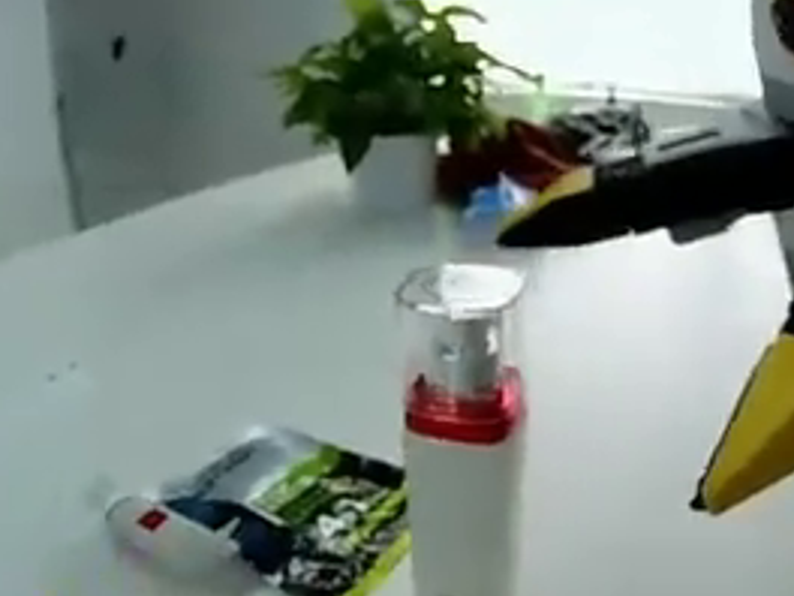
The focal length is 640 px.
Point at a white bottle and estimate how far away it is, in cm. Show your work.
Location: (461, 377)
Edge pixels: (404, 454), (521, 454)
Size in pixels = 521 − 404 = 117 px
Real size ≈ 4.0 cm
Distance = focal length × real size / size in pixels = 640 × 4.0 / 117 = 21.9 cm
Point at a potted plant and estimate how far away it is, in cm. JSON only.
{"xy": [395, 85], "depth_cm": 85.8}
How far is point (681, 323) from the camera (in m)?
0.56
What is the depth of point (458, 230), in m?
0.90
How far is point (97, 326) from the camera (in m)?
0.63
